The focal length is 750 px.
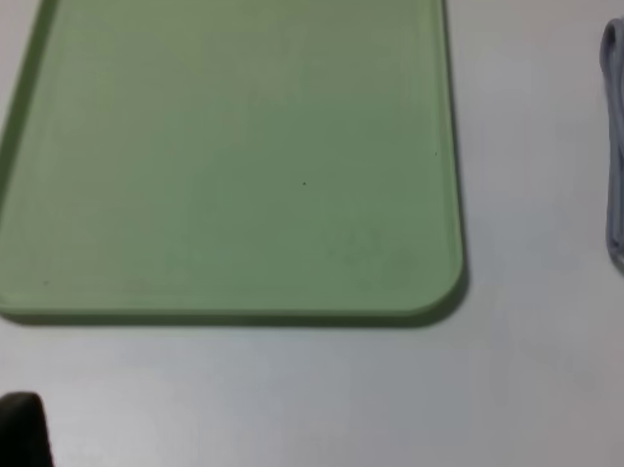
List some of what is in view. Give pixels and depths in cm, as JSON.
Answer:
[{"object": "tray", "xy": [225, 139], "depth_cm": 45.2}]

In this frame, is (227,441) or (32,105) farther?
(32,105)

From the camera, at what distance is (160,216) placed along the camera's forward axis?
1.392 ft

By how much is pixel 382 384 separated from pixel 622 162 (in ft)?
0.596

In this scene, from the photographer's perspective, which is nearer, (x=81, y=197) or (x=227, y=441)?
(x=227, y=441)

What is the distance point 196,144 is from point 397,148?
4.70 inches

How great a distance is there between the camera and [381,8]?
1.664 ft

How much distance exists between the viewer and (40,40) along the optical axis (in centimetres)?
49.5

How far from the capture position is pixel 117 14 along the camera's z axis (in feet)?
1.676

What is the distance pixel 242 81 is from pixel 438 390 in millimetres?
230

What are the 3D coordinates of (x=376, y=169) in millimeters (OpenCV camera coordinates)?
(37, -37, 437)

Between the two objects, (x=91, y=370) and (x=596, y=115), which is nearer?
(x=91, y=370)

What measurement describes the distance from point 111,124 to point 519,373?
0.906 feet

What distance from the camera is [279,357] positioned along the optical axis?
1.243 ft

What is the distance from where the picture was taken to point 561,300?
1.284 ft

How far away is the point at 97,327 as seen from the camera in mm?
391

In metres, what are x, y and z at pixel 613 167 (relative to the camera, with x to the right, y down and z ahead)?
(0.169, -0.037, 0.427)

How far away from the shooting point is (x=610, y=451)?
350 mm
